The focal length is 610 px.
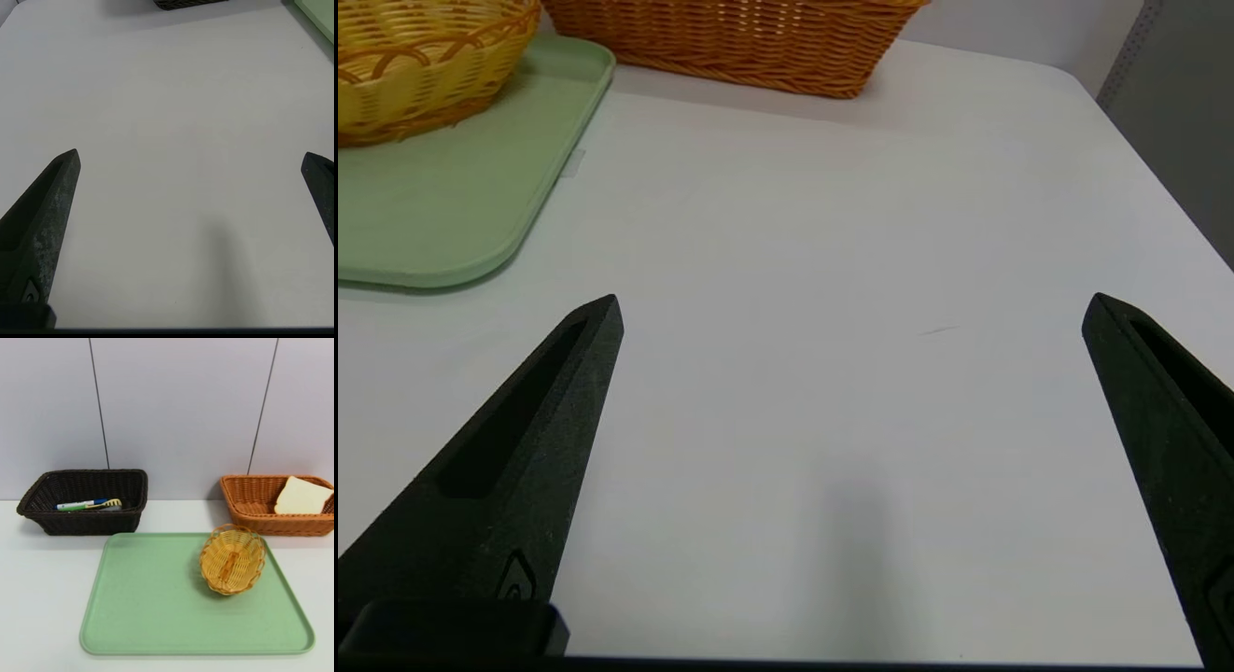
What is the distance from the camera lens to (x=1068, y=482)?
0.754ft

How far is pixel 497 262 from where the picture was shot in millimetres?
265

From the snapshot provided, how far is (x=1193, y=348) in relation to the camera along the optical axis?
0.30 metres

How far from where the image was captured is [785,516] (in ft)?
0.67

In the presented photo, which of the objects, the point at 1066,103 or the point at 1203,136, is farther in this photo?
the point at 1203,136

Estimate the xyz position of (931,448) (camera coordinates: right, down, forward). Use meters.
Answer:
(0.056, 0.043, 0.233)

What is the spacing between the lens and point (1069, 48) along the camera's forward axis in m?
0.58

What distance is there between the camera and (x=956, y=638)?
7.16 inches

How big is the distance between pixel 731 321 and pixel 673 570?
4.46 inches

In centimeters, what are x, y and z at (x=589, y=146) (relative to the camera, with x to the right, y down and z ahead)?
(-11.4, -11.0, 35.5)

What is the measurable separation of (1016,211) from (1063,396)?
0.15 metres

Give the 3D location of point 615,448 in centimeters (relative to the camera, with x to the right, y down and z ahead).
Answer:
(-6.0, 4.0, 21.3)

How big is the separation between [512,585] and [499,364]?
7.02 inches

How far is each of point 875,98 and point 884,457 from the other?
32.8 cm

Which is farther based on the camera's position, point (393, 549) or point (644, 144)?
point (644, 144)

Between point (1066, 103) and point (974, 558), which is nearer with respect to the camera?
point (974, 558)

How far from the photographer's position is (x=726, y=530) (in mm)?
197

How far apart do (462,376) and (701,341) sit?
0.09 m

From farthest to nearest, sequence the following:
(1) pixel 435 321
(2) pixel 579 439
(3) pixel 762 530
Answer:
1. (1) pixel 435 321
2. (3) pixel 762 530
3. (2) pixel 579 439

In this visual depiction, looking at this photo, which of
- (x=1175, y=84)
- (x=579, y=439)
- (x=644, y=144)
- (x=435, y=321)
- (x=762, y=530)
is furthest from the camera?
(x=1175, y=84)

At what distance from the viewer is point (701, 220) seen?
317 millimetres

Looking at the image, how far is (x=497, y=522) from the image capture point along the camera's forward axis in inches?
2.75

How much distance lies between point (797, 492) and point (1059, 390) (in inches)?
5.19
